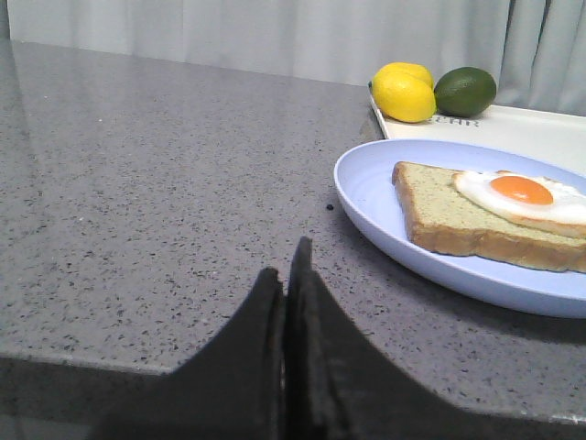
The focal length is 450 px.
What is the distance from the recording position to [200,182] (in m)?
0.350

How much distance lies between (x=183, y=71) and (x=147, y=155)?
1.139ft

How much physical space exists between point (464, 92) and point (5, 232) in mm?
525

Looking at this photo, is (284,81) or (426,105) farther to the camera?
(284,81)

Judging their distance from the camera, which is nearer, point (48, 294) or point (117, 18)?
point (48, 294)

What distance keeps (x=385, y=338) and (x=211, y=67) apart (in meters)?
0.624

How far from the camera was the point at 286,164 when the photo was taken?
40.2 centimetres

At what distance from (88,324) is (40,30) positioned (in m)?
0.706

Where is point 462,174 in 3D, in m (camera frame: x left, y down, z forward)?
(-0.126, -0.019, 0.335)

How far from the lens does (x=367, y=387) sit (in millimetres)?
66

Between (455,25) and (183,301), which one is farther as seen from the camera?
(455,25)

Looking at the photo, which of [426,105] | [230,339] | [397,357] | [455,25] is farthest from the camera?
[455,25]

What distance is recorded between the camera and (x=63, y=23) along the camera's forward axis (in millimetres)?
732

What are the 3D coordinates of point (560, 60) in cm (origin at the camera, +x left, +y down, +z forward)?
(-42.3, -21.9, 71.7)

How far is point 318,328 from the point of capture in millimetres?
86

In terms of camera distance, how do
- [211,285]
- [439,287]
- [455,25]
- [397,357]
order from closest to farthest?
[397,357], [211,285], [439,287], [455,25]

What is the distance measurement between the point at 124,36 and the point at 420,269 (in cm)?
67.0

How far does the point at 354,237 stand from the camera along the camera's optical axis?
0.299 meters

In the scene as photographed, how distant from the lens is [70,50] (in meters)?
0.734

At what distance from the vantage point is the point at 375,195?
0.349 meters

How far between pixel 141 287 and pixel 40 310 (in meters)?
0.045

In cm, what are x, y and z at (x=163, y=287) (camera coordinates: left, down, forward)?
(6.7, 4.5, 23.2)

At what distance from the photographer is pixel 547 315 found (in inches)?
8.96
